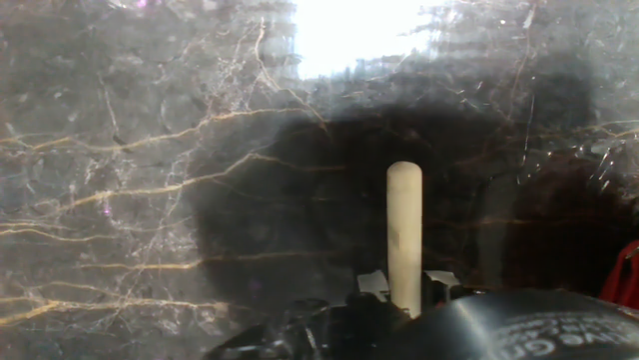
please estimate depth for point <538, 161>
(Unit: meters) approx. 0.203 m
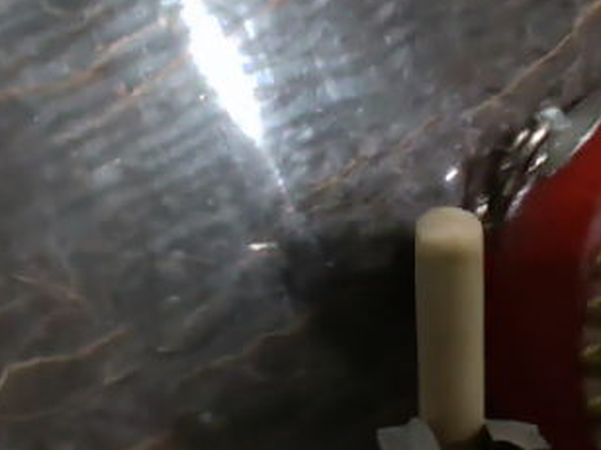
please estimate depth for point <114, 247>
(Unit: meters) approx. 0.316 m
